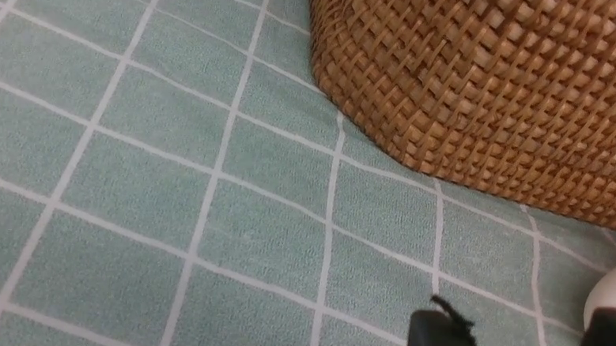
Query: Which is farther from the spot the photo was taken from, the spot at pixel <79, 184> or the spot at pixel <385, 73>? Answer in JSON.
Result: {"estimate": "spot at pixel <385, 73>"}
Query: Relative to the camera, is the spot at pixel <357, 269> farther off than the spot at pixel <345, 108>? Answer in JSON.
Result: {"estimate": false}
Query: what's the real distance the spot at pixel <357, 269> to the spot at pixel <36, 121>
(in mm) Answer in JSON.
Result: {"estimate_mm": 128}
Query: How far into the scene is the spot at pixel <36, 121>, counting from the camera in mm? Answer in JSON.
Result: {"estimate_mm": 244}
